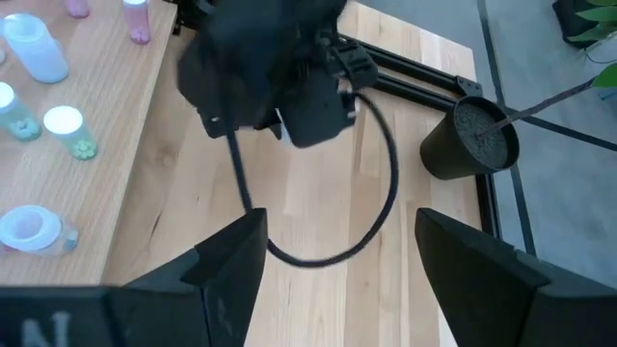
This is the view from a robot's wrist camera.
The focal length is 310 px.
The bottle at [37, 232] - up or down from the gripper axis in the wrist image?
Down from the camera's view.
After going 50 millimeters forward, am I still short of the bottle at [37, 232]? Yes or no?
yes
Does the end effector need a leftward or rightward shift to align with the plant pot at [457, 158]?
Right, that's it.
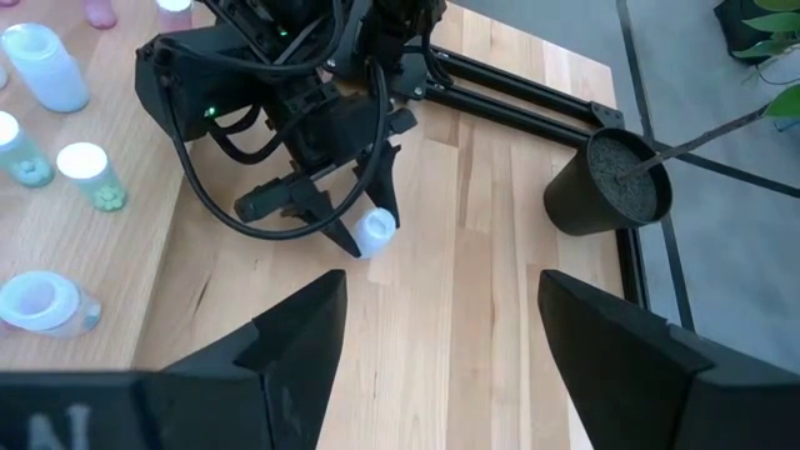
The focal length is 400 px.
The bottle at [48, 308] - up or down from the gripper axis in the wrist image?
Down from the camera's view.
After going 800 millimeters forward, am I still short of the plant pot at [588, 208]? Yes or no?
no
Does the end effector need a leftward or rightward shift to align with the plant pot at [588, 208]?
Right, that's it.
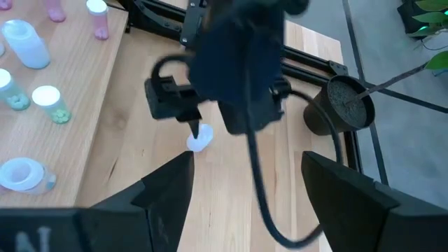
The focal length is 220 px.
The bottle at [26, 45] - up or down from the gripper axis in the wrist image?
Up from the camera's view.
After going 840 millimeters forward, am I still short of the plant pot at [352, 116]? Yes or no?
no
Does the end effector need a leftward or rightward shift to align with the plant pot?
Right, that's it.
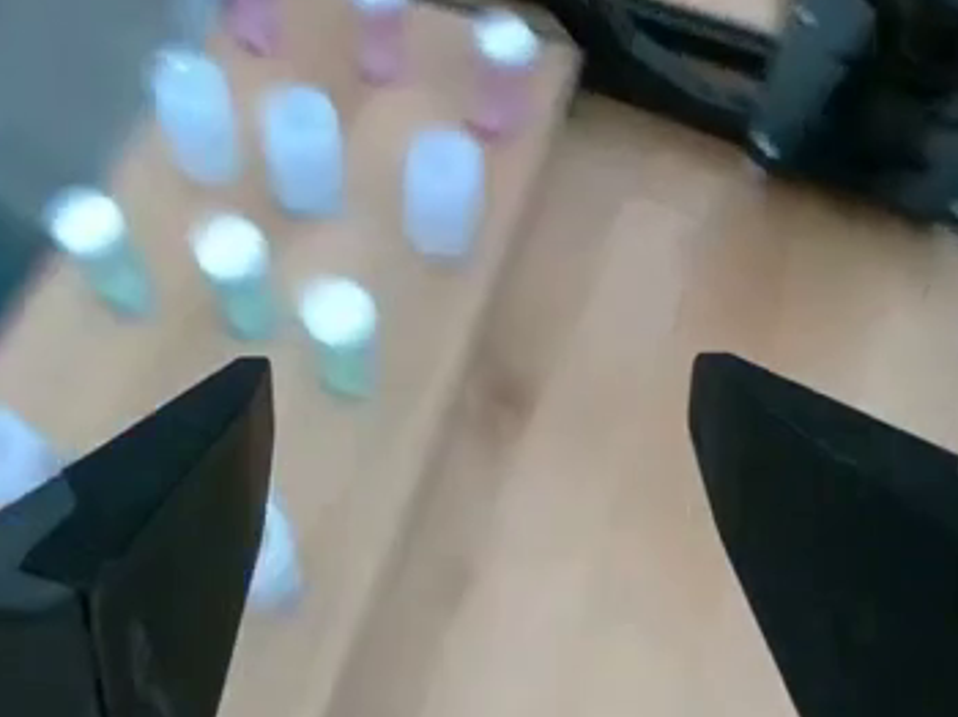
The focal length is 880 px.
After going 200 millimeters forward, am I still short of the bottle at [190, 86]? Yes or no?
yes
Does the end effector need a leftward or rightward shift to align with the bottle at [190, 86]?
Left, that's it.
